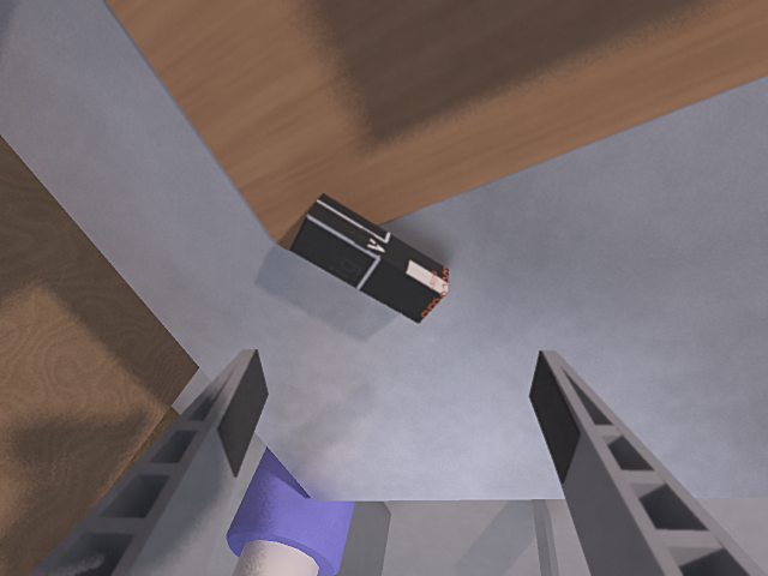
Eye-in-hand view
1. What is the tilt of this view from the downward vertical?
About 37°
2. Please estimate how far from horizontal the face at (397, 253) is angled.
About 90°
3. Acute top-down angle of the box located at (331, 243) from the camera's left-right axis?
About 30°
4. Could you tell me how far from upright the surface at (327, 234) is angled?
About 89°
